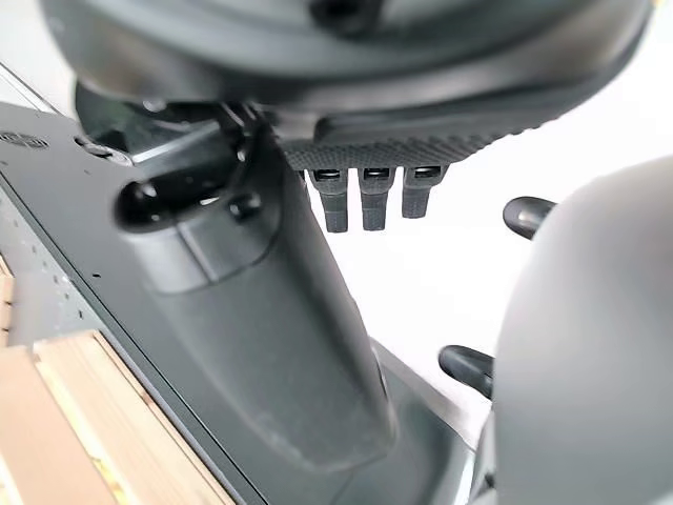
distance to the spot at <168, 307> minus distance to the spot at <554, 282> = -0.022 m
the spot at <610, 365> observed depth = 0.062 m
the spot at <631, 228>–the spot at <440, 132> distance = 0.052 m
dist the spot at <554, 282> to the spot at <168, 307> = 0.084 m
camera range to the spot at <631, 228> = 0.073 m
